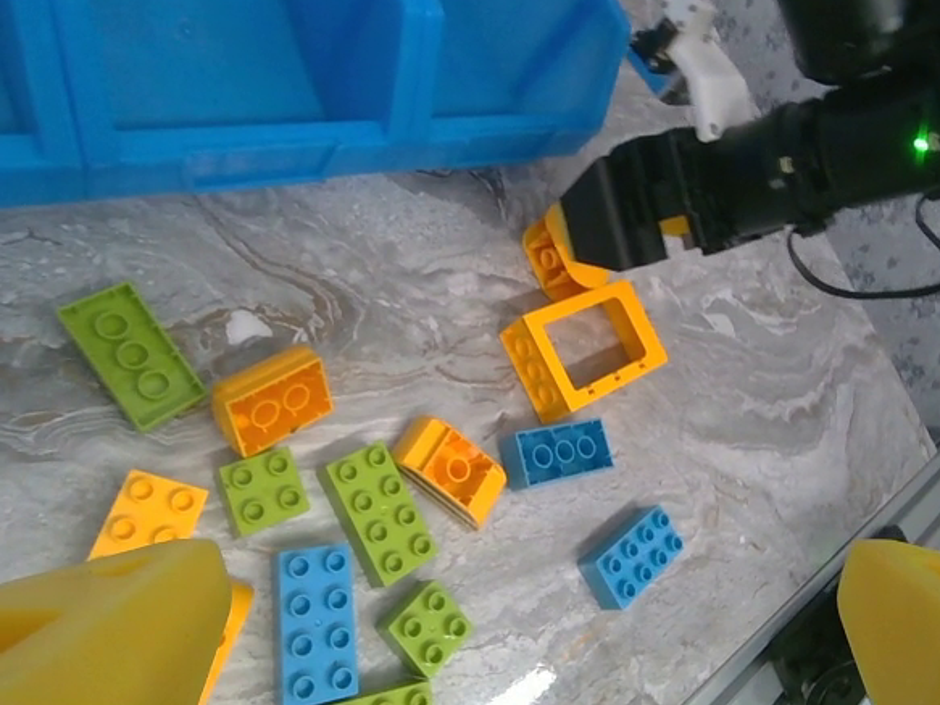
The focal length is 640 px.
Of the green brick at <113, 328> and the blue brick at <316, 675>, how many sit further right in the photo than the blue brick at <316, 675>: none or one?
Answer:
none
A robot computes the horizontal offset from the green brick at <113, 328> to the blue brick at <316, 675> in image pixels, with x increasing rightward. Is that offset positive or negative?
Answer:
positive
